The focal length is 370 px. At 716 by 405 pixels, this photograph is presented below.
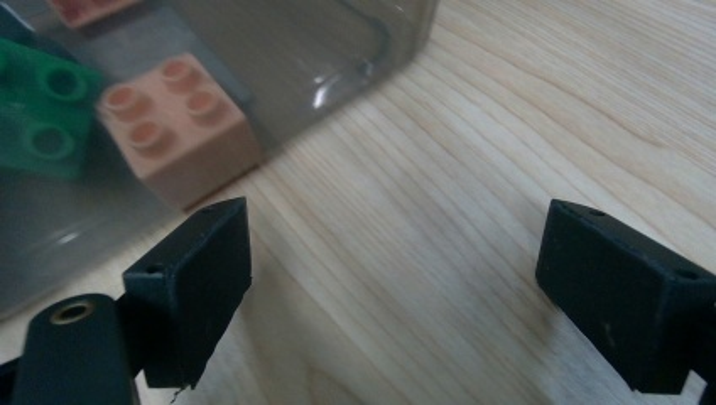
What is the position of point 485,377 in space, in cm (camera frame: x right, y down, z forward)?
(3.2, 4.3, 9.0)

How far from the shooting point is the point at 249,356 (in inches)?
3.71

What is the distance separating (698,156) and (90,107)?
0.189 metres

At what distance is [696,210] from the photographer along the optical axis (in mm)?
109

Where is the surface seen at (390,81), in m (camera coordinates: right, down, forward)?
(0.013, -0.045, 0.138)

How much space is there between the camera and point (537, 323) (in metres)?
0.096

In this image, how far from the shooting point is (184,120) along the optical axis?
0.331ft

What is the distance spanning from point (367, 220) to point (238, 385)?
0.183 ft

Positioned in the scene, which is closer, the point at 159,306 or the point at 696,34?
the point at 159,306

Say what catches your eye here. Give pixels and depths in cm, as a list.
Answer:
- green brick [41, 118]: 9.7 cm
- pink brick [178, 127]: 10.0 cm

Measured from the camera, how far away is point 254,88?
0.137 m

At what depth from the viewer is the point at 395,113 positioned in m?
0.131

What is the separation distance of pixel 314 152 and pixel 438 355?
0.073 metres

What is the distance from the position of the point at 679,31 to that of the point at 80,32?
24.6 cm

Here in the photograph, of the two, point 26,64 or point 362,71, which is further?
point 362,71

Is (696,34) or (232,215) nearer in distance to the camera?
(232,215)

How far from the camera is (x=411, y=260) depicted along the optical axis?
10.5cm

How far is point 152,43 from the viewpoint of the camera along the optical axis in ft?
0.492
